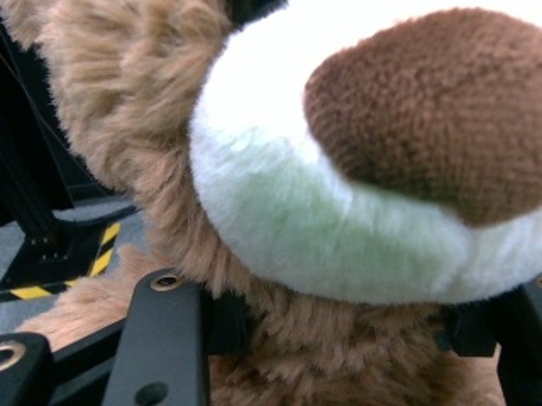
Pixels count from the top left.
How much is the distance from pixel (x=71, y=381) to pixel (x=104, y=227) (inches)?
63.6 in
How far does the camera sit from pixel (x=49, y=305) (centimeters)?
128.9 cm
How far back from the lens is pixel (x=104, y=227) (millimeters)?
1552 mm
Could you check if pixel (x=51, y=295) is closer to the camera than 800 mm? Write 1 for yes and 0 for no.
0
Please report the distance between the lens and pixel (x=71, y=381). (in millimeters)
67 mm
